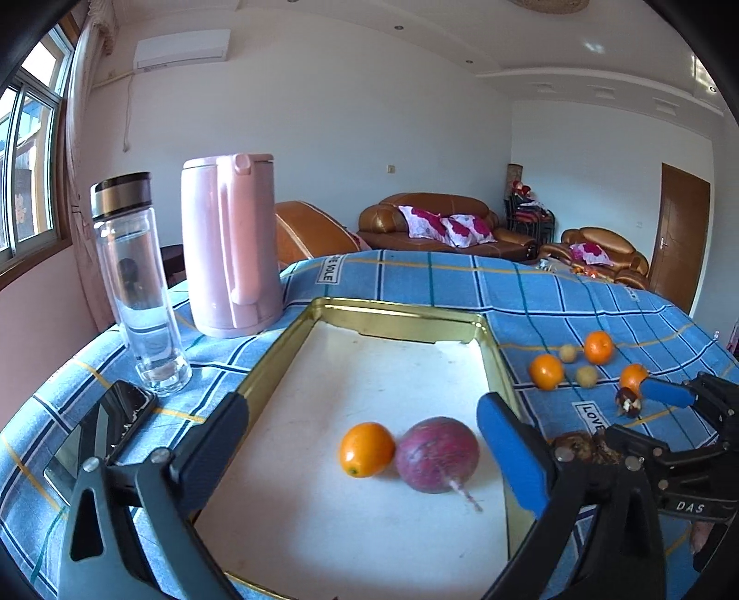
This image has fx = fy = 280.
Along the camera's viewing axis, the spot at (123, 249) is 174 millimetres out.
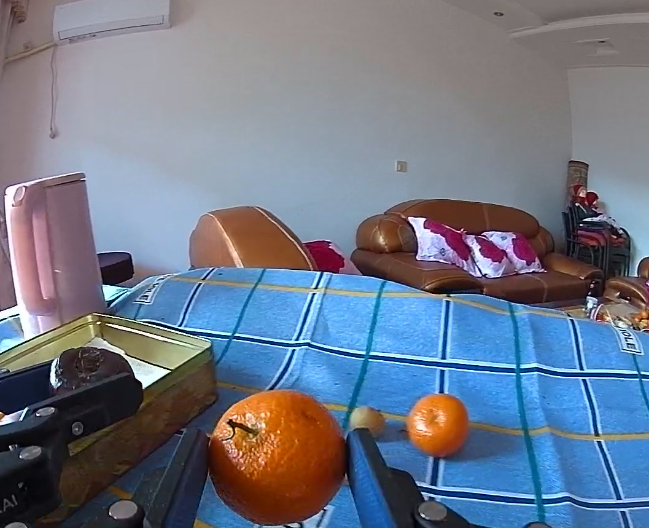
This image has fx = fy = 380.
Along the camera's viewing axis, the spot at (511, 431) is 263 millimetres out.
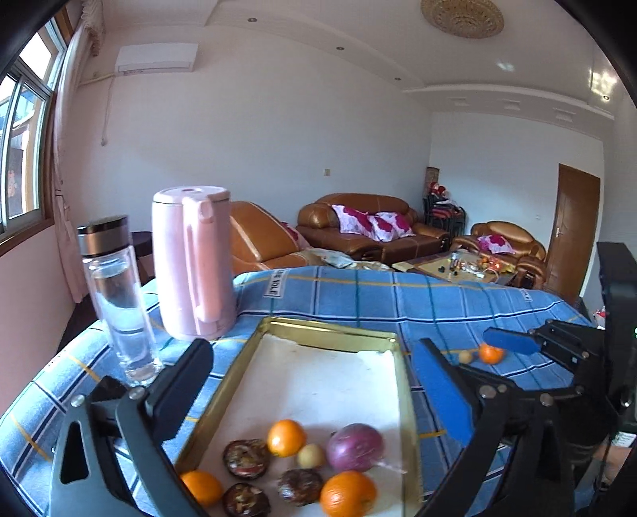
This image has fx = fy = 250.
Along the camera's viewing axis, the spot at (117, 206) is 1658 millimetres out.
